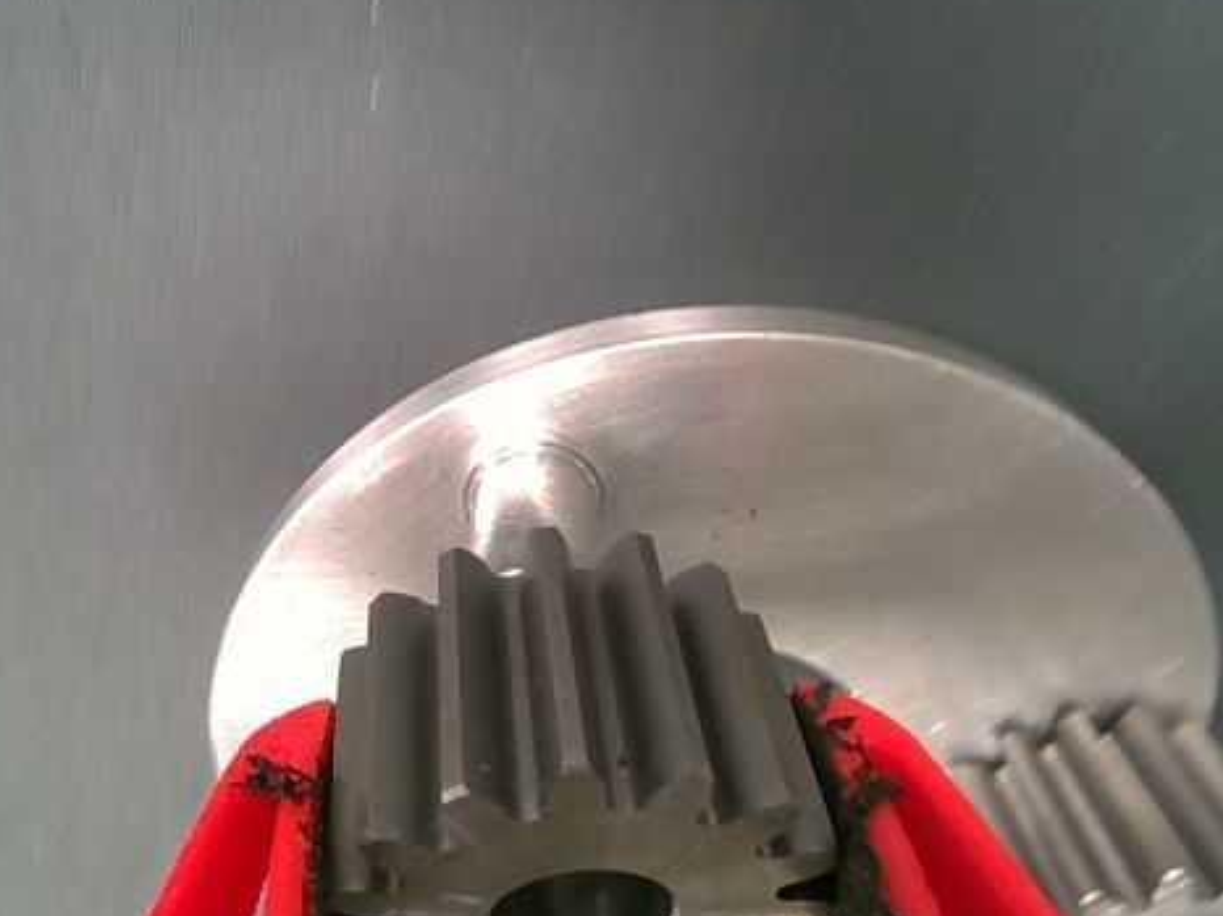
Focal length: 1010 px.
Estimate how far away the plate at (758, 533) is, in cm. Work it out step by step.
Actual size ≈ 11.8 cm
Opposite edges: (270, 536), (1181, 532)
Size in pixels = √((1181 − 270)² + (536 − 532)²) = 911 px
Distance = focal length × actual size ÷ size in pixels = 1010 × 11.8 ÷ 911 = 13.1 cm
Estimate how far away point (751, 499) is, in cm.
12.3
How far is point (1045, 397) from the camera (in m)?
0.120
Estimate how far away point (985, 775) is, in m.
0.143
